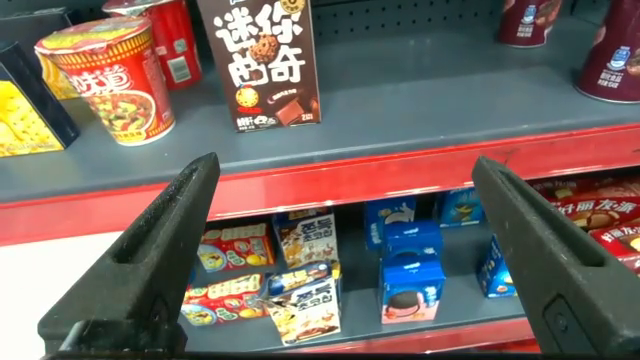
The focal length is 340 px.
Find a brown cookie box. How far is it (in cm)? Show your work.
Pixel: (262, 63)
Opposite edges: (218, 66), (314, 55)
Size in pixels = √((314 - 218)² + (66 - 55)²) = 97 px
Actual size ≈ 8.6 cm
Distance from the camera = focal length · actual size / size in pixels = 340 · 8.6 / 97 = 30.1 cm
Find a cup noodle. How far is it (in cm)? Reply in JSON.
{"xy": [110, 80], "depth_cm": 29.3}
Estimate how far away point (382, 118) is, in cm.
34.4
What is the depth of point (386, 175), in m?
0.307
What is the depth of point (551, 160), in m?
0.322
